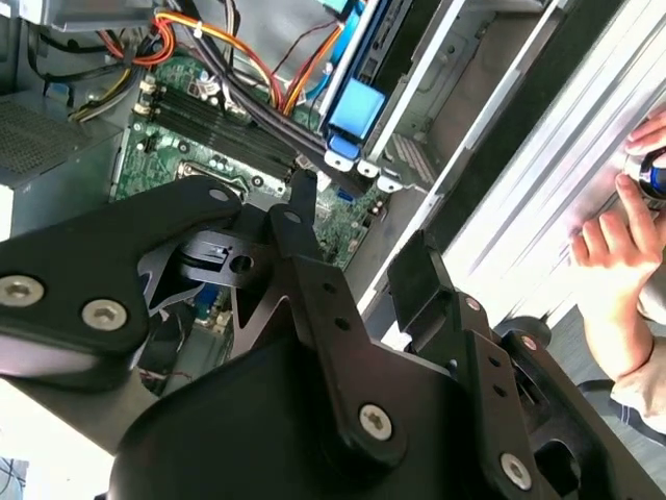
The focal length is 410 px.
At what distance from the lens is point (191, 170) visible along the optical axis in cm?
39.8

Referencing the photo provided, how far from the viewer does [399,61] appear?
0.222 meters

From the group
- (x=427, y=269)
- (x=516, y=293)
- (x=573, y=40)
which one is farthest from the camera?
(x=516, y=293)

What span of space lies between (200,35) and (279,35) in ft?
0.360

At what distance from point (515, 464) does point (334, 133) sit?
19.9 centimetres

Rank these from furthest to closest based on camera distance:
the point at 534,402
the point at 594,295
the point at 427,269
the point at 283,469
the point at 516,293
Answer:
the point at 516,293 > the point at 594,295 > the point at 427,269 > the point at 534,402 > the point at 283,469

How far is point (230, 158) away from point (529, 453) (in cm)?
36.7

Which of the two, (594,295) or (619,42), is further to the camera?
(594,295)

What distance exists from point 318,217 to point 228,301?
0.481 ft

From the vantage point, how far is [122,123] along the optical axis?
390 mm

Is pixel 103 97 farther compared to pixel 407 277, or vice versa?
pixel 103 97

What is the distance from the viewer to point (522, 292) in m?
0.485

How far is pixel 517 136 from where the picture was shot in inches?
8.63

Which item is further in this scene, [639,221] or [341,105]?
[639,221]

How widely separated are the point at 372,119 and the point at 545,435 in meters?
0.179

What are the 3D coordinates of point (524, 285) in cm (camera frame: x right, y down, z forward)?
(22.6, 4.5, 48.0)

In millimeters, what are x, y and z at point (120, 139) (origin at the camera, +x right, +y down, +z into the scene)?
(-203, -104, 392)

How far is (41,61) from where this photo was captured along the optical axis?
0.363 meters

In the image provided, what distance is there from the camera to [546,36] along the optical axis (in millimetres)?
199

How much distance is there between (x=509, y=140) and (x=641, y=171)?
264 mm

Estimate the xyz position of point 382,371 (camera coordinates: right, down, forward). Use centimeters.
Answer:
(0.9, 2.2, 7.4)

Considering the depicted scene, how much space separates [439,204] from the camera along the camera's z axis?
0.793 ft

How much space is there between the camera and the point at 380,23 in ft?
0.706
